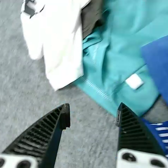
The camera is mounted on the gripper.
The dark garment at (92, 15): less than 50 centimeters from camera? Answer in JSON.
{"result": true}

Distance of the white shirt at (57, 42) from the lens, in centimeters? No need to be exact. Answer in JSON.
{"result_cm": 26}

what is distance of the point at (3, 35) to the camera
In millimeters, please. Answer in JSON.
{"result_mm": 338}

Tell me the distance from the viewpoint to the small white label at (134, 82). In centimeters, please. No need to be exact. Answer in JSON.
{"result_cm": 21}

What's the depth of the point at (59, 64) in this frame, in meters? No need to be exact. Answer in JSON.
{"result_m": 0.25}

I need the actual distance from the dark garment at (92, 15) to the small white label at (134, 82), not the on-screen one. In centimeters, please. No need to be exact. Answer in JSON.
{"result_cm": 12}

